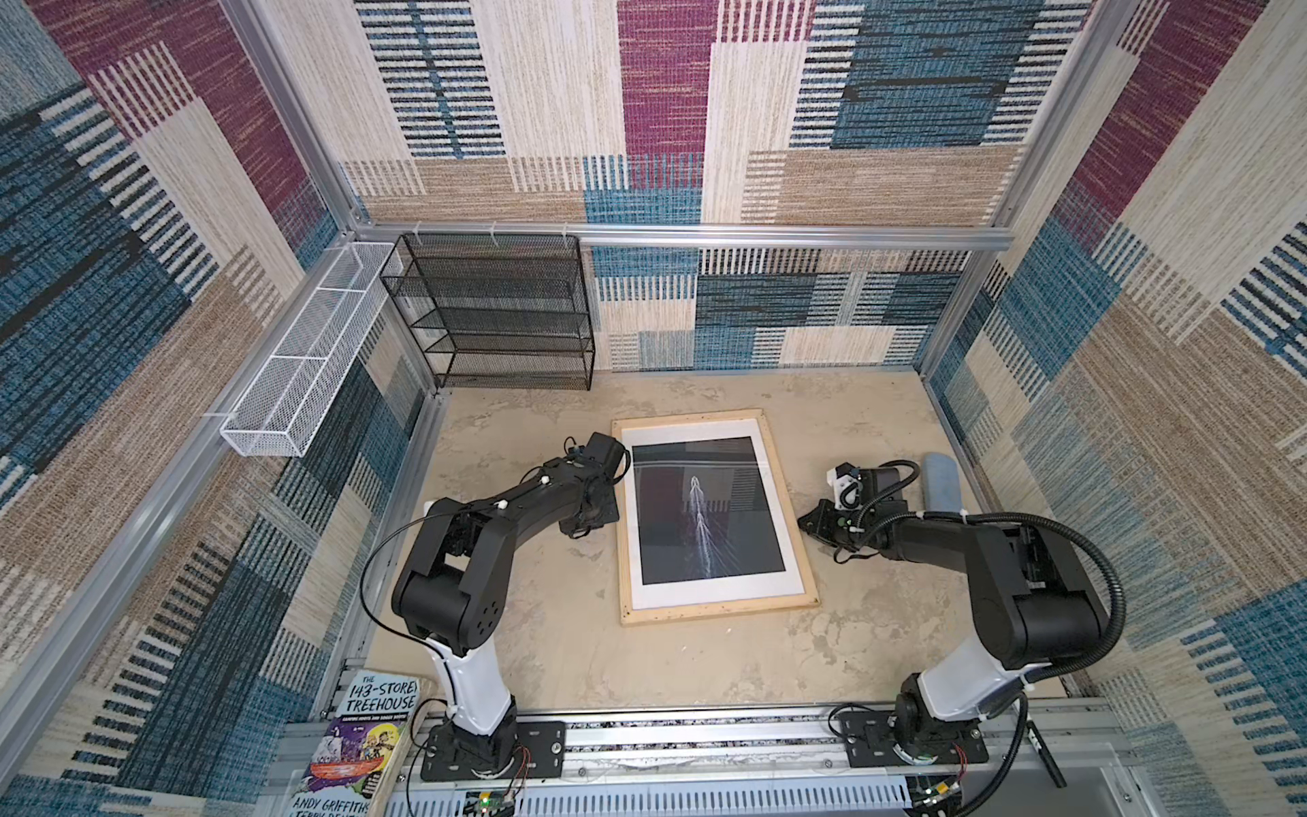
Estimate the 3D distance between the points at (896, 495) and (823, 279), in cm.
51.9
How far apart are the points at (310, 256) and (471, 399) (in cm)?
43.8
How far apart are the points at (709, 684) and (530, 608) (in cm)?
32.3
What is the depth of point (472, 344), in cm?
119.4
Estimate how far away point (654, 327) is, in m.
1.174
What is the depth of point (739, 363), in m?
1.270
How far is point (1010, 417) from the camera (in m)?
0.988
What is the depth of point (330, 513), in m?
0.889
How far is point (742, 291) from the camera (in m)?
1.113
